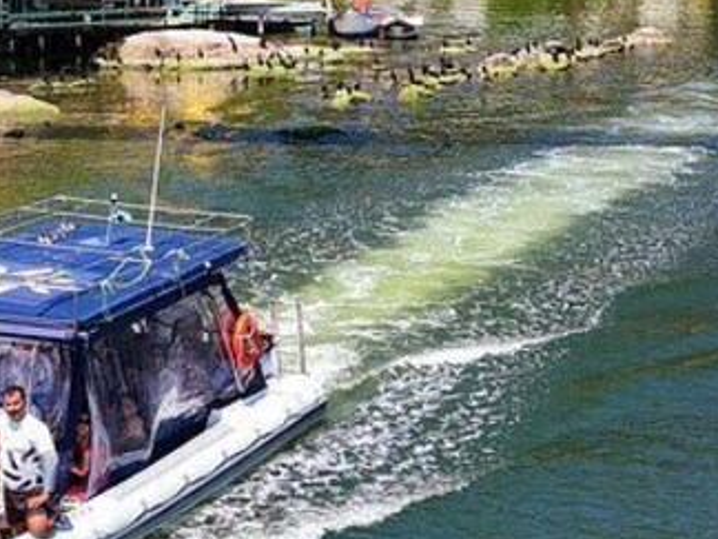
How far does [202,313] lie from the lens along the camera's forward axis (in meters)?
20.5

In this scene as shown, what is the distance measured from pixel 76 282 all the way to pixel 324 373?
641cm

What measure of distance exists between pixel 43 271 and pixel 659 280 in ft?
47.7

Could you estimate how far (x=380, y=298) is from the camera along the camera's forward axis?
28.6m

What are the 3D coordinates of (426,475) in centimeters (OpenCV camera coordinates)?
(87, 266, 2104)

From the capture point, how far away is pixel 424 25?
7154 cm

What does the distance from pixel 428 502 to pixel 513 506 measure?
1028mm

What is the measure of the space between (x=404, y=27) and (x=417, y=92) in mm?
14115

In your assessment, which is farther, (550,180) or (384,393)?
(550,180)

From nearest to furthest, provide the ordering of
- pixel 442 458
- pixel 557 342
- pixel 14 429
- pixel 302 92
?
pixel 14 429 → pixel 442 458 → pixel 557 342 → pixel 302 92

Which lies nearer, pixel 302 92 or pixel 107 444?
pixel 107 444

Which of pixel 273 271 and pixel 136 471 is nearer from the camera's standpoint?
pixel 136 471

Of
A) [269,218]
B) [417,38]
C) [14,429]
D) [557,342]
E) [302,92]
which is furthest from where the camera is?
[417,38]

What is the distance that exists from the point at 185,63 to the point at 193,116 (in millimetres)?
9756

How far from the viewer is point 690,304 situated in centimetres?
2876

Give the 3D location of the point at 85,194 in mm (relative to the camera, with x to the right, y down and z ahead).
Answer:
(-6305, -1751, 37111)

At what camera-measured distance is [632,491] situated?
2082 cm

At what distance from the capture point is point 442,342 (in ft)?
85.7

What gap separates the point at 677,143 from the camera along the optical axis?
4477cm

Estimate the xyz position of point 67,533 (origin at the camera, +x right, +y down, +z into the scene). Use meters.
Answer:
(-3.08, 2.79, 16.86)

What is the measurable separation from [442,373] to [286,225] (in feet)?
33.7

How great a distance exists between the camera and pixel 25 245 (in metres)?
20.4

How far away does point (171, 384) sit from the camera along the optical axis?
19681 mm
